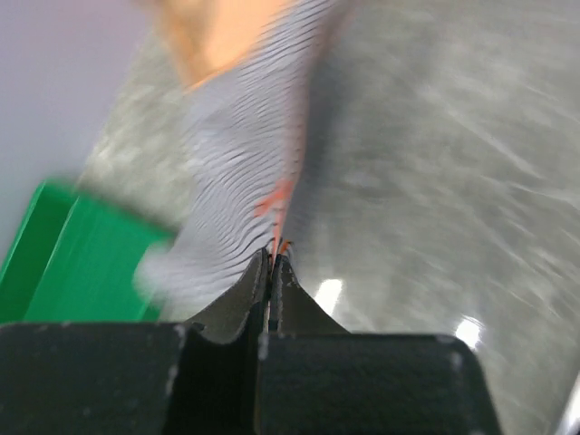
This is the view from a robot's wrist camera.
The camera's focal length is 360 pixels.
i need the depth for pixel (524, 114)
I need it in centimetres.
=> 40.9 cm.
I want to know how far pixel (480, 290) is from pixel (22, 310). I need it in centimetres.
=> 65.6 cm.
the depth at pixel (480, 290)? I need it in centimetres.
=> 39.7 cm.
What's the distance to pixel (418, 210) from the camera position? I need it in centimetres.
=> 42.6 cm.
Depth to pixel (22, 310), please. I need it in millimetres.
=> 550 mm.
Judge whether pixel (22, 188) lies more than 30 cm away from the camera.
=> Yes.
